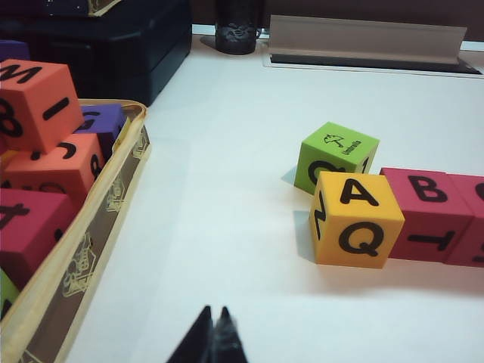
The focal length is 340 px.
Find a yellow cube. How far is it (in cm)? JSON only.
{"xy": [357, 219], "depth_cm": 22.9}
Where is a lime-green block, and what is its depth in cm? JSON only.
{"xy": [336, 147], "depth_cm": 29.5}
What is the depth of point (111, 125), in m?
0.294
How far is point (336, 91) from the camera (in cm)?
51.3
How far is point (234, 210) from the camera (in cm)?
29.8
